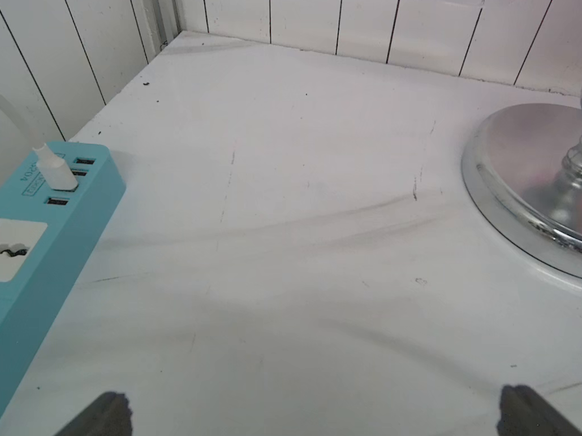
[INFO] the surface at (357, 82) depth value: 354 millimeters
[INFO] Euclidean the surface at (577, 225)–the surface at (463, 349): 104 millimeters
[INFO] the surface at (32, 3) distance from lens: 293 millimeters
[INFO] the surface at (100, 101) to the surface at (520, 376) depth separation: 192 millimeters
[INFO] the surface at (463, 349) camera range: 199 millimeters
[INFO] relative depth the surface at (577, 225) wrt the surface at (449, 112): -103 millimeters
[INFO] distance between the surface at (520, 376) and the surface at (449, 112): 213 millimeters
